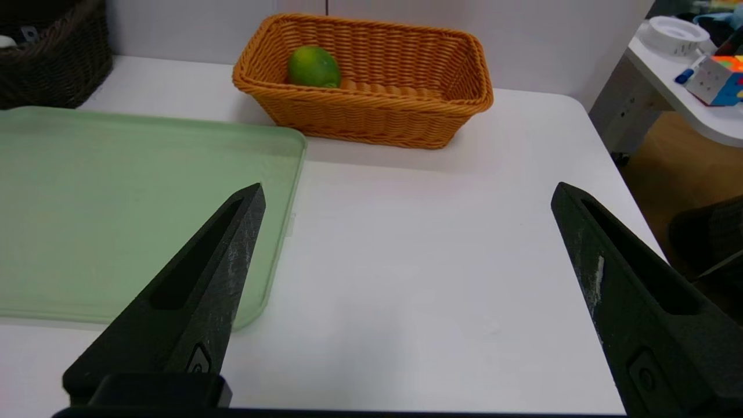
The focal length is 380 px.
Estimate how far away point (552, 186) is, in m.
0.457
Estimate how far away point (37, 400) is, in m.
0.275
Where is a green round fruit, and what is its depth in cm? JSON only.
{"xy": [314, 66], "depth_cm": 47.1}
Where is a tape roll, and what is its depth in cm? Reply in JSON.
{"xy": [676, 33], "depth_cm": 70.4}
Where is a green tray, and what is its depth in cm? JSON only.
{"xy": [87, 203], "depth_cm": 39.2}
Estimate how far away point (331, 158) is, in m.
0.464
